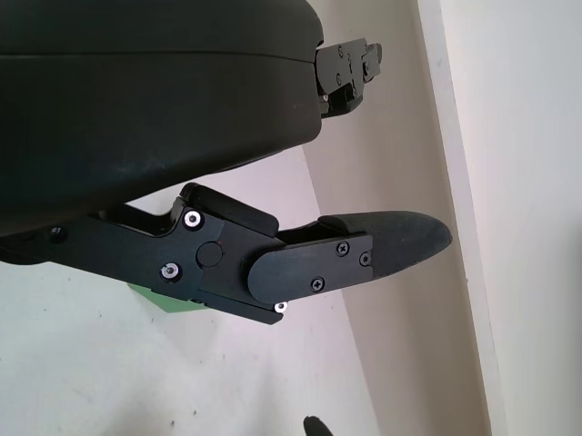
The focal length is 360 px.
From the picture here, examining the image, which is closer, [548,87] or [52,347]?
[52,347]

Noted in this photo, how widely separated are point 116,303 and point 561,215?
574mm

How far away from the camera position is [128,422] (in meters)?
0.210

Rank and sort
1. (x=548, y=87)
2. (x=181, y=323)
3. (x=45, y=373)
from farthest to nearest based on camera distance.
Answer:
(x=548, y=87), (x=181, y=323), (x=45, y=373)

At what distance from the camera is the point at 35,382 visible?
16.6 centimetres

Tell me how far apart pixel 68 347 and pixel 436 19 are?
50.9 cm

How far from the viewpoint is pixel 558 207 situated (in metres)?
0.502

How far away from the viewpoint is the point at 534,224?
0.515 meters

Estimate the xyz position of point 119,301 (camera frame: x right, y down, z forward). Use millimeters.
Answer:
(-107, 54, 222)

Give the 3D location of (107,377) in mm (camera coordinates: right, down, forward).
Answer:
(-105, 94, 203)

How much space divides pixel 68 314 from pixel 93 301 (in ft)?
0.053

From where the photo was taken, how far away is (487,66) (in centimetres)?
46.4

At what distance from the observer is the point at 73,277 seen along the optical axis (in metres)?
0.194

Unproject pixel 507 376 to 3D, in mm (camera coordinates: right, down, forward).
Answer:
(371, 276, 602)

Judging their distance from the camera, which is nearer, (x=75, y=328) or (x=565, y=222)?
(x=75, y=328)

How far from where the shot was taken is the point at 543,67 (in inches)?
17.86

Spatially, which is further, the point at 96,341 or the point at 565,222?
the point at 565,222

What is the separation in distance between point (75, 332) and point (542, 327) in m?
0.647

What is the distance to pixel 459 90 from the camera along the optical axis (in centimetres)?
47.8

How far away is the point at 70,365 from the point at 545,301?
62.8cm

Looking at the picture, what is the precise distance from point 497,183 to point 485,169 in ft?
0.091

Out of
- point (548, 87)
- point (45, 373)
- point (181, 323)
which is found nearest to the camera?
point (45, 373)

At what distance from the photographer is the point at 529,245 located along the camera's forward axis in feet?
1.725
